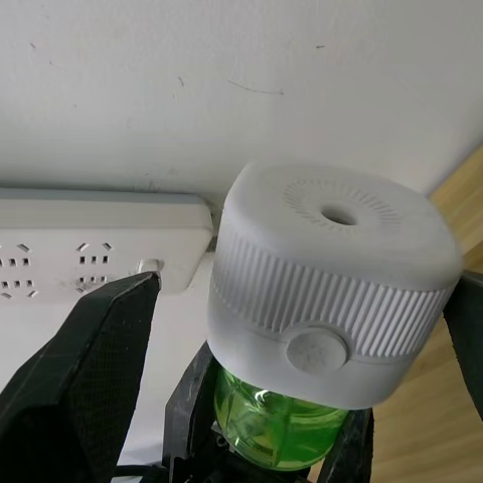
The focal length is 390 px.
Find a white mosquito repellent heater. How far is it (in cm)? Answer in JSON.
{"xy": [332, 272], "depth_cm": 7.6}
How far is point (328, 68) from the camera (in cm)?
20.4
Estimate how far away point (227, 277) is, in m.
0.09
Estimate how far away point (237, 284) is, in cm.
8.4
